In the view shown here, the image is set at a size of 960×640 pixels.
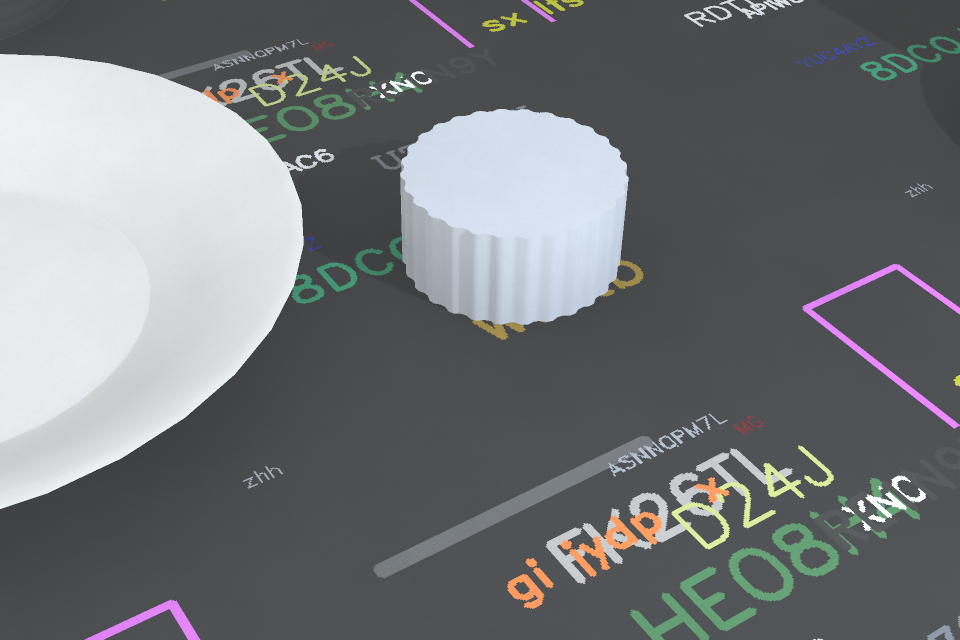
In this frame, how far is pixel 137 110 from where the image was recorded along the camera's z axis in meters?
0.39

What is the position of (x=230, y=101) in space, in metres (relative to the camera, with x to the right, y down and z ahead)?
(-0.077, -0.068, 0.434)

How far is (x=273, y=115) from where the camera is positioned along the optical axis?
0.43 meters

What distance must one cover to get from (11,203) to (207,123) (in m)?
0.06

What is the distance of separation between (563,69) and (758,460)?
0.18 metres

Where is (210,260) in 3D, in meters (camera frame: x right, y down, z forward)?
(-0.068, -0.015, 0.355)

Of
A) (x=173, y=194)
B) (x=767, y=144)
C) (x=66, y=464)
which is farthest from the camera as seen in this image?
(x=767, y=144)

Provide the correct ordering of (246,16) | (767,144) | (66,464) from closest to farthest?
(66,464) < (767,144) < (246,16)

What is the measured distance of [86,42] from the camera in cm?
46.0

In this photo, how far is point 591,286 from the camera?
357 mm

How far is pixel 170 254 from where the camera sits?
14.33 inches

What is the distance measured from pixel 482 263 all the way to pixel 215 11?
0.606ft

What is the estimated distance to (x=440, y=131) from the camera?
373 mm

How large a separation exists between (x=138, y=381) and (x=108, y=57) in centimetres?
16.7

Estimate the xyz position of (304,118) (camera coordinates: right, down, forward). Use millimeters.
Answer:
(-53, -61, 427)

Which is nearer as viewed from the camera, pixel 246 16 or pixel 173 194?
pixel 173 194

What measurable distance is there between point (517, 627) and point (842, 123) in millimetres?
216

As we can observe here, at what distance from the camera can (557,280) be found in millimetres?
349

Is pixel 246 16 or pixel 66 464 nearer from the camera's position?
pixel 66 464

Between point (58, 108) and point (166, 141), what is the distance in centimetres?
3.7

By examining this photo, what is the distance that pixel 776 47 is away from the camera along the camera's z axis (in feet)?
1.52

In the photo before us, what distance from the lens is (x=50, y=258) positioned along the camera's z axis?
366 mm

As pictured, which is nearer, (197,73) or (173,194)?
(173,194)
